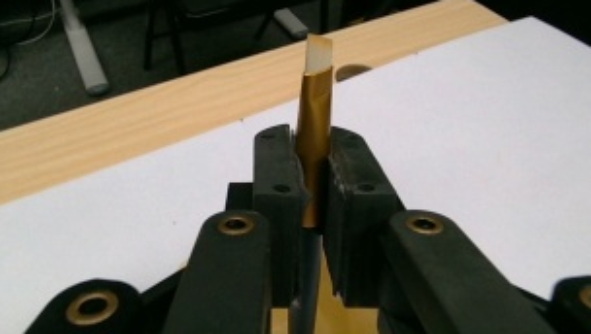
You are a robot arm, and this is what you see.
(1) Along the camera's viewing axis, how much farther is the surface at column 578, row 55 than the slim gold-wrapped stick near column 313, row 113? [millimetres] Return JSON.
Solution: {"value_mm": 371}
(2) In this picture, how far from the camera is the surface at column 208, row 39? [millimetres] Return JSON.
Solution: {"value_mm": 1537}
(3) Check whether the surface at column 317, row 12 lies at a greater depth than the surface at column 35, row 140. Return JSON.
Solution: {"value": true}
(4) What is the Euclidean distance between the surface at column 296, row 59 and the slim gold-wrapped stick near column 313, row 113? [millimetres] Return JSON.
Solution: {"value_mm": 379}
(5) Tell me if the surface at column 193, row 333 is beyond 27 millimetres from the camera. Return JSON.
Solution: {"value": true}
(6) Depth to the surface at column 296, row 59, please. [millimetres] Return JSON.
Solution: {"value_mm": 461}
(7) What depth does the camera see the surface at column 255, row 2 at? [millimetres] Return JSON.
Solution: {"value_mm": 997}
